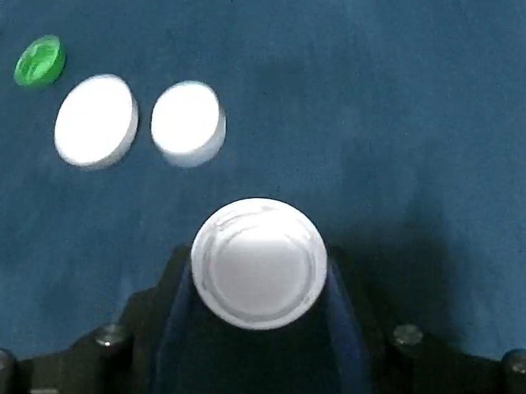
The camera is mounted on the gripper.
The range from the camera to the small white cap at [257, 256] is 11.5 cm.
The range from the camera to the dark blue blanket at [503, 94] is 15.3 cm.
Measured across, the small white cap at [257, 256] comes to 4.0 cm.
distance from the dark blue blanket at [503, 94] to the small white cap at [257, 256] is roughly 13.4 cm
